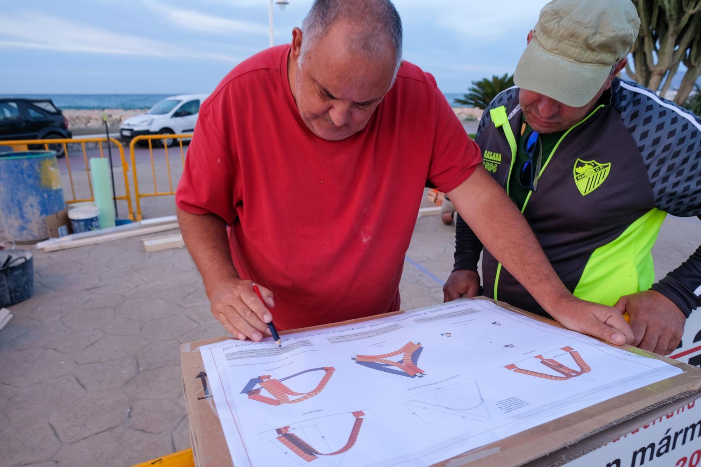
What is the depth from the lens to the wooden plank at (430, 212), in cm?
650.4
